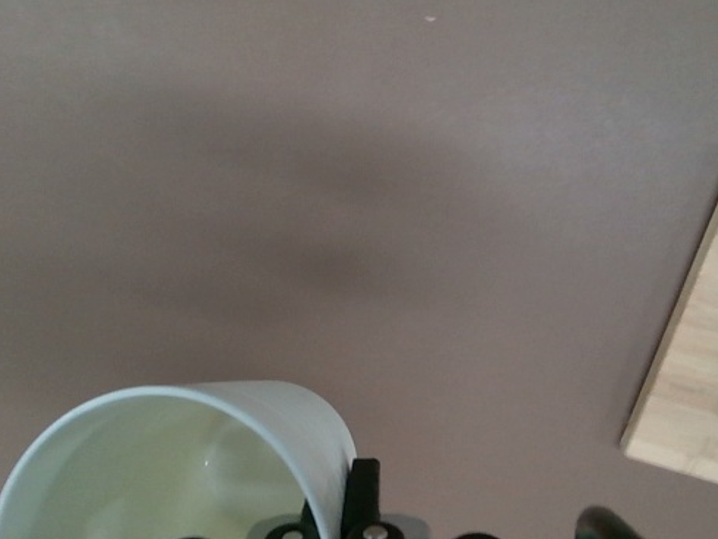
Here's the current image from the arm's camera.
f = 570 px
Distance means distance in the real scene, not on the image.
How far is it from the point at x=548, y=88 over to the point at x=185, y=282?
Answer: 31.0 centimetres
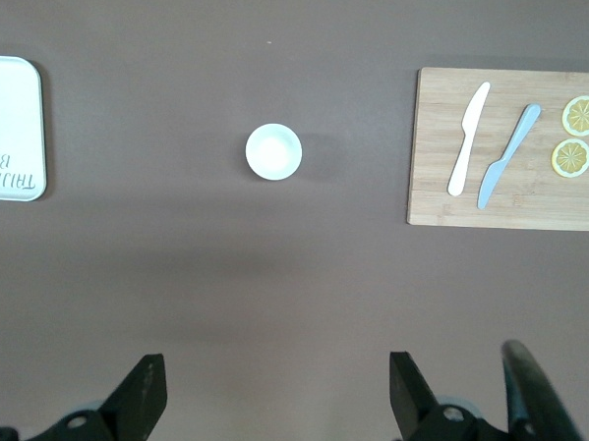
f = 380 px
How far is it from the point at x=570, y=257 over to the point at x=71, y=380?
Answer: 87.8 centimetres
